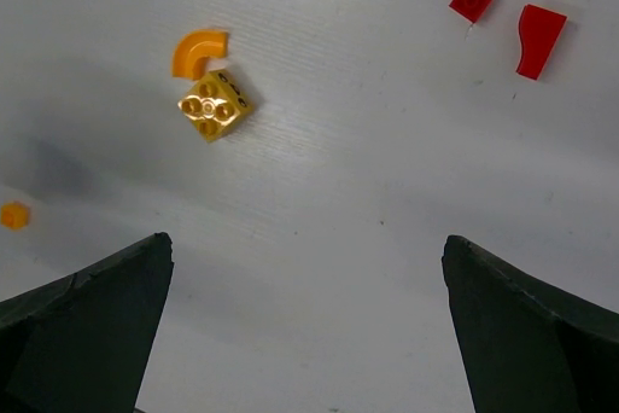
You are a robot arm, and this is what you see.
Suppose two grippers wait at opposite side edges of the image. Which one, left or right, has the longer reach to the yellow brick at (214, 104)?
Right
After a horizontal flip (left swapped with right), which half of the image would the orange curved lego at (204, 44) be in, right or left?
Right
